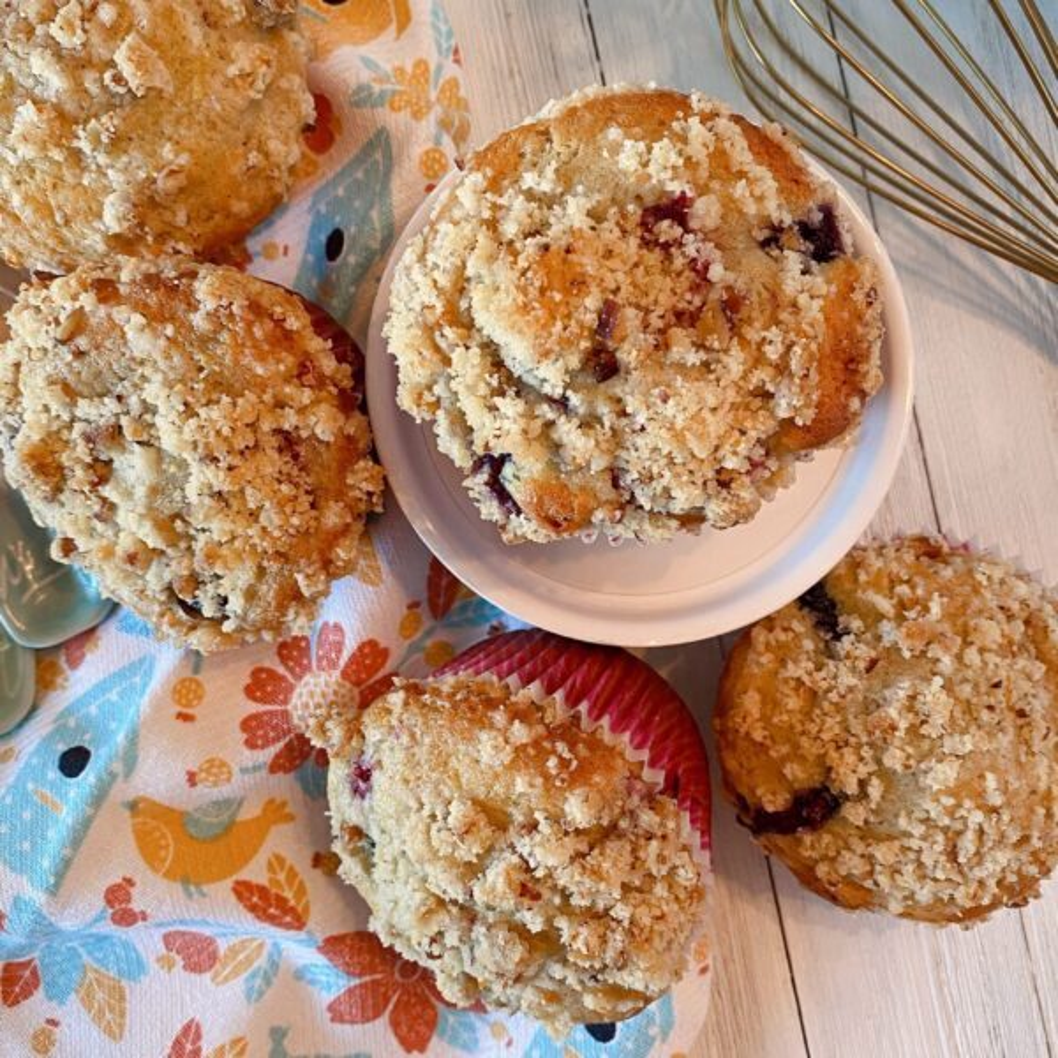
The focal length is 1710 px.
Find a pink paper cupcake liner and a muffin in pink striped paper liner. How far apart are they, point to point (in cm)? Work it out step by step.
Pink paper cupcake liner: pixel (609, 707), depth ≈ 32.5 cm
Muffin in pink striped paper liner: pixel (526, 826), depth ≈ 29.9 cm
Gap across the image ≈ 2.4 cm
Depth gap = 32.5 - 29.9 = 2.6 cm
Total distance = √(gap across the image² + depth gap²) = √(2.4² + 2.6²) = 3.5 cm
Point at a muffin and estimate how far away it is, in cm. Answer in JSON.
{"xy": [635, 320], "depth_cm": 27.3}
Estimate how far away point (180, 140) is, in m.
0.299
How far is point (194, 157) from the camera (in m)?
0.301
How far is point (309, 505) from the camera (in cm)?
30.1
